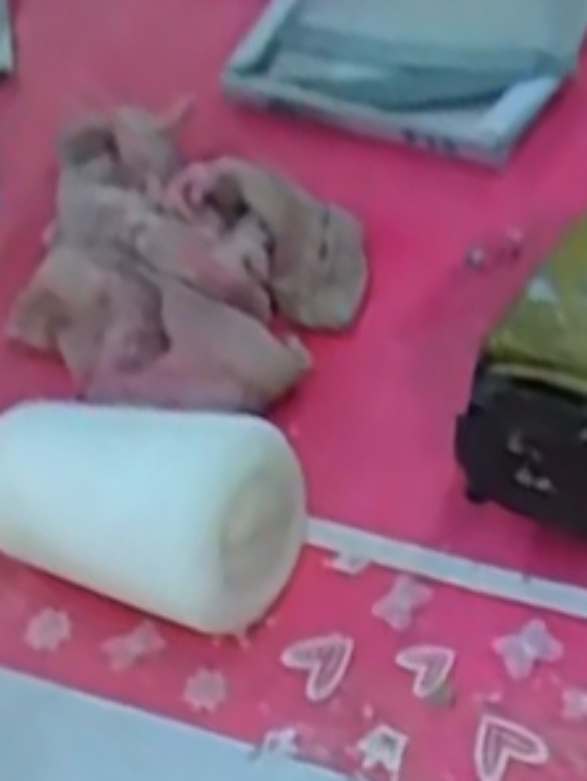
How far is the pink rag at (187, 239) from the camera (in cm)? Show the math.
Edges: (14, 301), (365, 298)
Real span ≈ 12.7 cm
Apparent span = √((365 − 14)² + (301 − 298)²) = 351 px
Focal length ≈ 1560 px
Distance = focal length × real span ÷ apparent span = 1560 × 12.7 ÷ 351 = 56.4 cm
